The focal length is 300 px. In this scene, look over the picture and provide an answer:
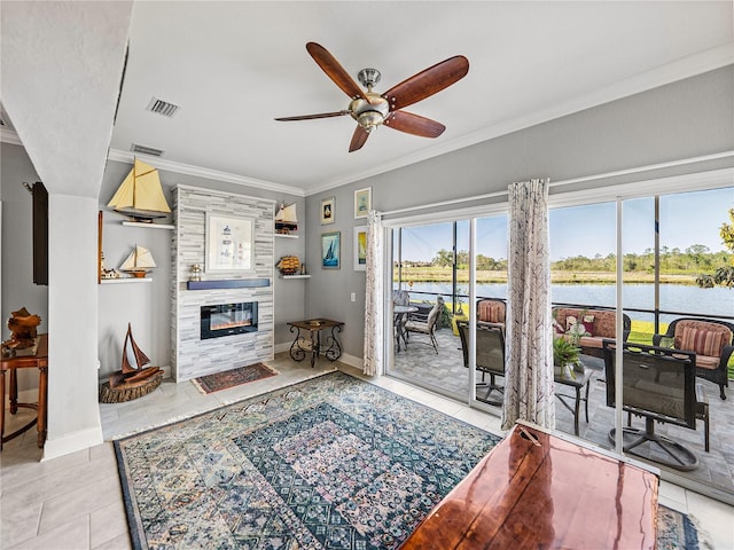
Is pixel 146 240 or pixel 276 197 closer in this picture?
pixel 146 240

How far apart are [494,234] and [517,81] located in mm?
1347

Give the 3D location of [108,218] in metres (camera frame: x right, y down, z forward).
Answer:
(-3.09, -0.68, 3.59)

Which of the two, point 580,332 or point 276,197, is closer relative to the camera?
point 580,332

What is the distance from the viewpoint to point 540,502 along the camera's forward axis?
1391 millimetres

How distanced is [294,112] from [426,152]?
62.4 inches

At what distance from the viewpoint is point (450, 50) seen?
1.94 metres

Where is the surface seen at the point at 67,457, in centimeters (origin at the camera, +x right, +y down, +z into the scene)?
(-232, 141, 232)

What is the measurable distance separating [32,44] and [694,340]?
12.2ft

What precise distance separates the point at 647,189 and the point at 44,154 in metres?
3.93

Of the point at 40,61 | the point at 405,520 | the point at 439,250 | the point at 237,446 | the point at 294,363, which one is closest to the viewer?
the point at 40,61

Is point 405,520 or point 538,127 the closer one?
point 405,520

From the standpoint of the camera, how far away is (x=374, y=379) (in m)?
3.97

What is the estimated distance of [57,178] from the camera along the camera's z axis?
212 centimetres

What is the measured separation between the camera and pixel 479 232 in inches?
126

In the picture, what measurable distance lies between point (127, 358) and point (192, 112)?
117 inches

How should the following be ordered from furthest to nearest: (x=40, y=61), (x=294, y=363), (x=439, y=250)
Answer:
(x=294, y=363) > (x=439, y=250) > (x=40, y=61)

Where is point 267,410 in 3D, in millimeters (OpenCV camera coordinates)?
(-1010, 1384, 3062)

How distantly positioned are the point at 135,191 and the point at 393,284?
11.0 ft

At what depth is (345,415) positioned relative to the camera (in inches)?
118

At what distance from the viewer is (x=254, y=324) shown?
4551mm

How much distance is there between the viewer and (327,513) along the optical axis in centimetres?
183

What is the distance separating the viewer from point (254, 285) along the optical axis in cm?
449
